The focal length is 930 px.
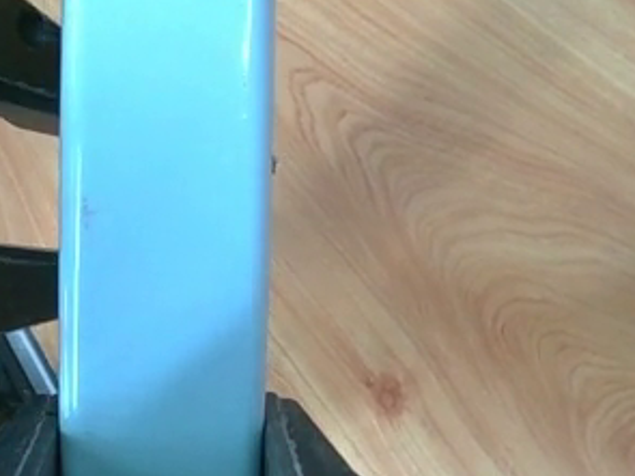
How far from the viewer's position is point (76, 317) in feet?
0.38

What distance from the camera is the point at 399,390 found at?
321 millimetres

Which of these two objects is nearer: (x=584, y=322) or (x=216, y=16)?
(x=216, y=16)

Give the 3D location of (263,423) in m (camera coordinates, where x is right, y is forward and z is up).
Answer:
(-0.008, 0.126, -0.025)

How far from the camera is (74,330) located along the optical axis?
0.384ft

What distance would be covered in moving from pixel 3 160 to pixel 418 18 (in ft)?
0.74

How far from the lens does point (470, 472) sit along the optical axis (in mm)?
302

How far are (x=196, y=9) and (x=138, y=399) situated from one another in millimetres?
50

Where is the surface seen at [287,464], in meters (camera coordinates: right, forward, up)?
(-0.004, 0.110, -0.027)

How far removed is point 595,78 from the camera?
1.036 feet

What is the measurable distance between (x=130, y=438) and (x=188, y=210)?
0.03 metres

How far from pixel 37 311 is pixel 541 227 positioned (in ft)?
0.59

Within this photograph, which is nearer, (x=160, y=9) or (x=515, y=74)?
(x=160, y=9)

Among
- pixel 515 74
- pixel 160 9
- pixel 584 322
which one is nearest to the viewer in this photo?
pixel 160 9

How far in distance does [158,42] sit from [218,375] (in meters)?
0.04

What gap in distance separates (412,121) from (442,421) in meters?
0.11

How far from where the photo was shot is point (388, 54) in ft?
1.17

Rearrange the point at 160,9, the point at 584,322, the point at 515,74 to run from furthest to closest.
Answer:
the point at 515,74, the point at 584,322, the point at 160,9

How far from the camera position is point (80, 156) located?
11.6 cm

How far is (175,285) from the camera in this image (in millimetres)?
118

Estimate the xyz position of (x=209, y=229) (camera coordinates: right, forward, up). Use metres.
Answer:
(-0.014, 0.118, 0.001)

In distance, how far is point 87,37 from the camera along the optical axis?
0.12 m
